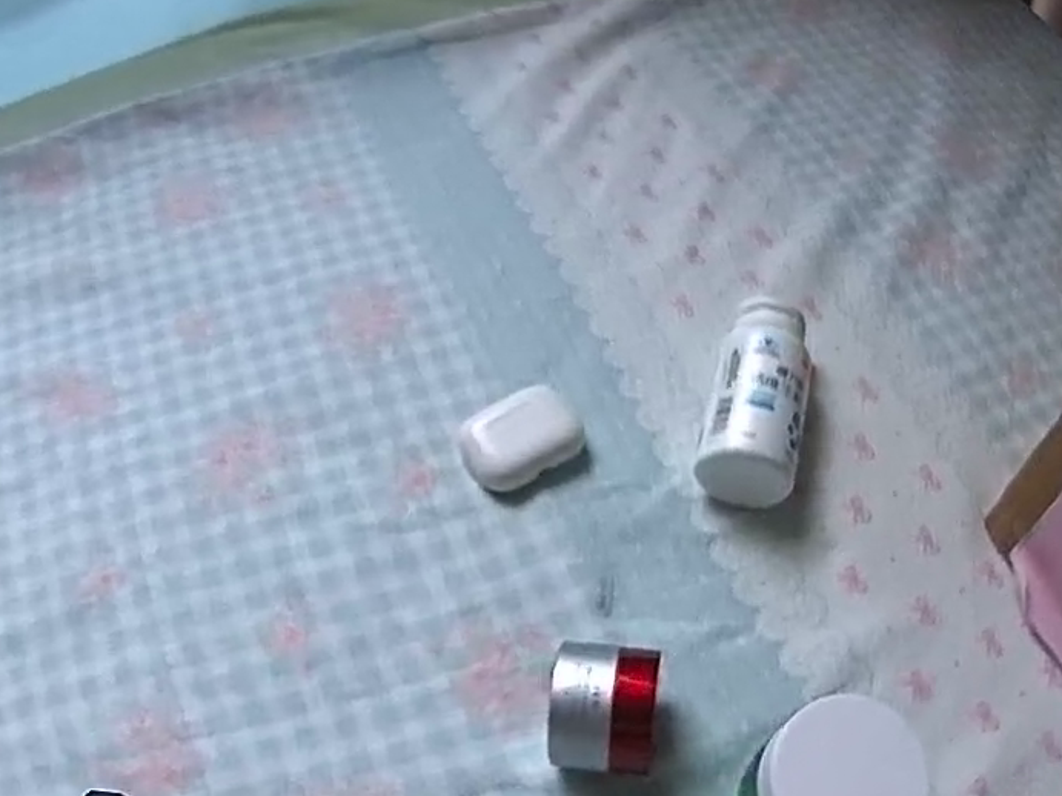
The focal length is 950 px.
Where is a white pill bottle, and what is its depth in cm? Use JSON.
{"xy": [753, 424], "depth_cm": 43.3}
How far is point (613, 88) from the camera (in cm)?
61.2
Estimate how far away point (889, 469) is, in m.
0.477
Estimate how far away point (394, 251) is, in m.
0.529
